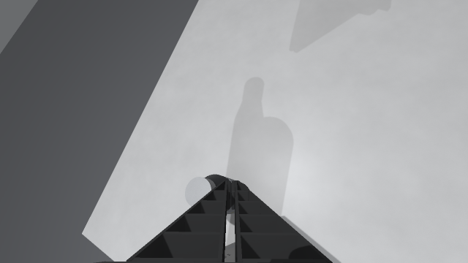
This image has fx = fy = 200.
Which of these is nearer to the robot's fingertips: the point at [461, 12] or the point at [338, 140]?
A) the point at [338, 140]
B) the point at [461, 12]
A)

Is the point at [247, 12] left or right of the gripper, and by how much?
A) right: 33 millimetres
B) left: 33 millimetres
A)

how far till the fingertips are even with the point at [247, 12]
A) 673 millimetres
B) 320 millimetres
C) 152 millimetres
B)

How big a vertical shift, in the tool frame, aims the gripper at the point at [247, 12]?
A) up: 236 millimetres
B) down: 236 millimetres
A)

